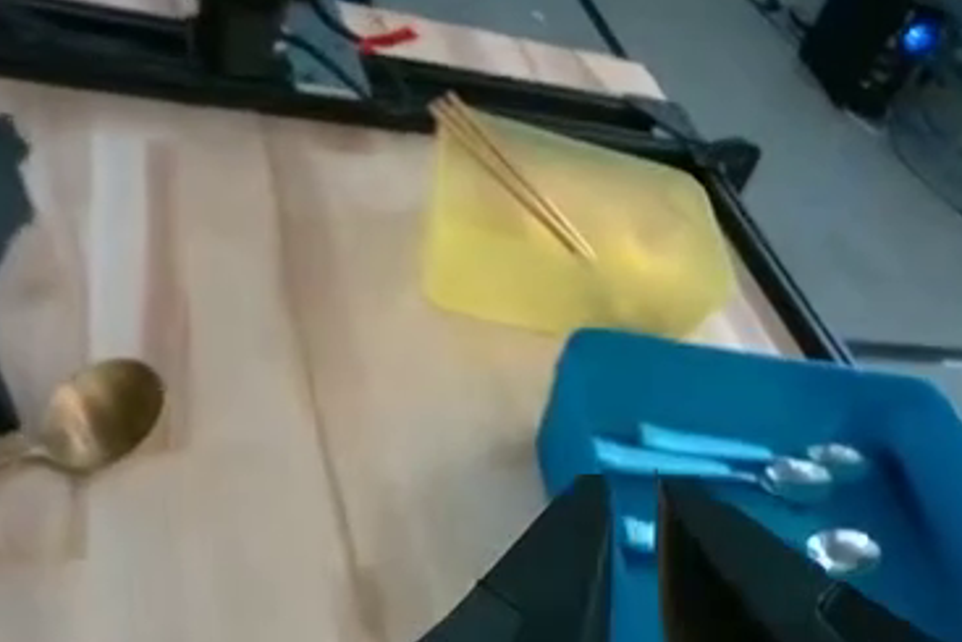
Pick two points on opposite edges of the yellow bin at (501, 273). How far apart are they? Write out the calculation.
Physical size: about 18.6 cm
Opposite edges: (432, 203), (732, 278)
Size in pixels = sqrt((732 - 432)^2 + (278 - 203)^2) = 309 px
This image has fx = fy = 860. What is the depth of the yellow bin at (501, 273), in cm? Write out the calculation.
Depth = focal length * physical size / size in pixels = 860 * 18.6 / 309 = 51.8 cm
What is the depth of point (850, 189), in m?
2.92
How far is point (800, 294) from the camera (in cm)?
64.0
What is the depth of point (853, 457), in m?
0.52
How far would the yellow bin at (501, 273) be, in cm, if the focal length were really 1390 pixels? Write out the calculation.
Depth = focal length * physical size / size in pixels = 1390 * 18.6 / 309 = 83.7 cm
